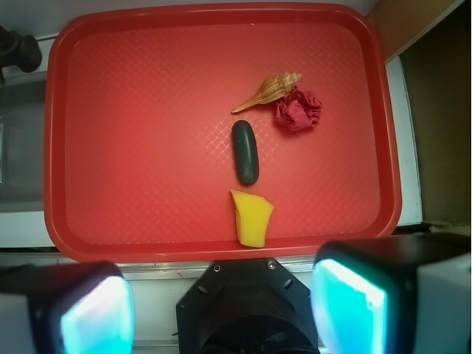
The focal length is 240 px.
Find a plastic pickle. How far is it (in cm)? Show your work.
Pixel: (245, 152)
Edge pixels: (241, 120), (250, 185)
Size in pixels = sqrt((250 - 241)^2 + (185 - 120)^2) = 66 px
Physical size ≈ 7.1 cm
Depth = focal length * physical size / size in pixels = 240 * 7.1 / 66 = 25.8 cm
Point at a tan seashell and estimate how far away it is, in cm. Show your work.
Pixel: (270, 91)
Edge pixels: (243, 102), (301, 74)
Size in pixels = sqrt((301 - 243)^2 + (102 - 74)^2) = 64 px
Physical size ≈ 7.0 cm
Depth = focal length * physical size / size in pixels = 240 * 7.0 / 64 = 26.2 cm
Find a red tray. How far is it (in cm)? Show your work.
Pixel: (110, 147)
Edge pixels: (45, 140), (392, 124)
Size in pixels = sqrt((392 - 45)^2 + (140 - 124)^2) = 347 px
Physical size ≈ 40.0 cm
Depth = focal length * physical size / size in pixels = 240 * 40.0 / 347 = 27.7 cm
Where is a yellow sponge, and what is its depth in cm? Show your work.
Pixel: (251, 217)
Edge pixels: (241, 244), (253, 195)
Size in pixels = sqrt((253 - 241)^2 + (244 - 195)^2) = 50 px
Physical size ≈ 5.2 cm
Depth = focal length * physical size / size in pixels = 240 * 5.2 / 50 = 25.0 cm
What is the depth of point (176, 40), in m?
0.29
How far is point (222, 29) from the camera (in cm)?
29.1
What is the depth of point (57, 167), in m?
0.27
